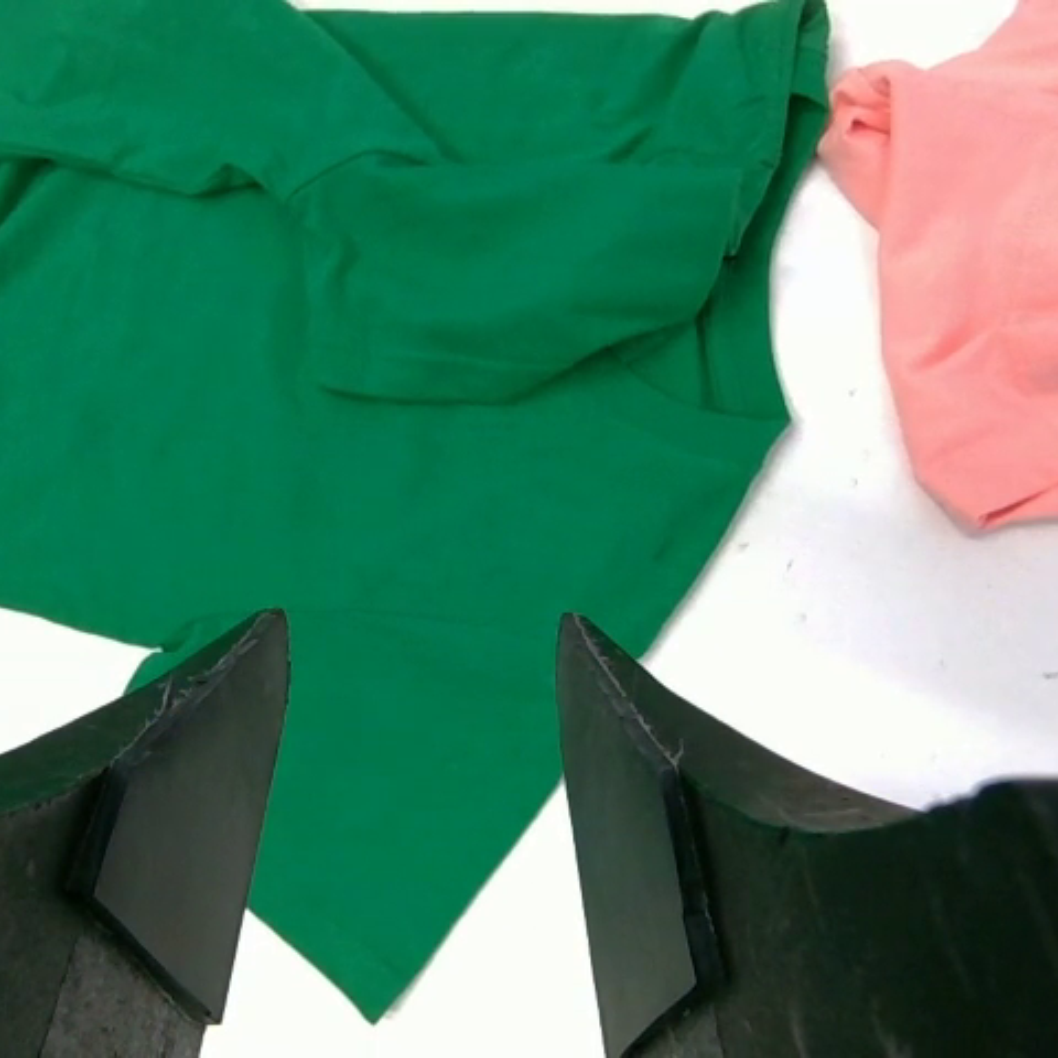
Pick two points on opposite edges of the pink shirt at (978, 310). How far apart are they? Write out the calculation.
True size ≈ 18.8 cm
Edges: (978, 51), (978, 525)
Apparent size = 525 − 51 = 474 px
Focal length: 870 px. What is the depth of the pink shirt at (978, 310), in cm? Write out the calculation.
Depth = focal length × true size ÷ apparent size = 870 × 18.8 ÷ 474 = 34.5 cm
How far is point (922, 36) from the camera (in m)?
0.361
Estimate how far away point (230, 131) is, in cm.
38.0
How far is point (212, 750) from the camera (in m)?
0.102
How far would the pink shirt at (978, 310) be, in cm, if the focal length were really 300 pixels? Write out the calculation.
Depth = focal length × true size ÷ apparent size = 300 × 18.8 ÷ 474 = 11.9 cm
